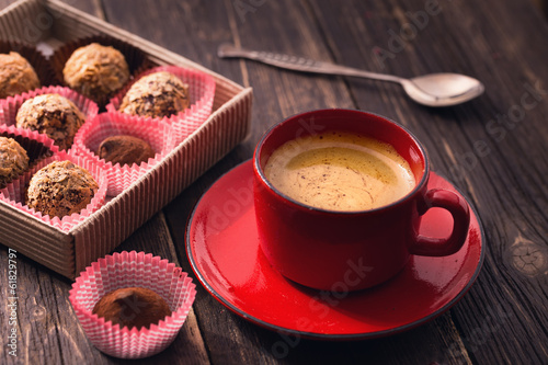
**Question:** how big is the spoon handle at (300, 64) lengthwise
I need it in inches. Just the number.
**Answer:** 4.2

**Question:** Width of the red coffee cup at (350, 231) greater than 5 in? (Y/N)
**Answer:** N.

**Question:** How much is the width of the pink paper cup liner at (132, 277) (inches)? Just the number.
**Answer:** 2.0

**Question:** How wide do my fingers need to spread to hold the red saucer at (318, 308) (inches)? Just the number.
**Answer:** 4.5

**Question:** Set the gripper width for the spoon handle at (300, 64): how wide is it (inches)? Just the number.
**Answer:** 0.3

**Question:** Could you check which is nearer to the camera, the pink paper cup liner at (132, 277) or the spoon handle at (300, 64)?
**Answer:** pink paper cup liner

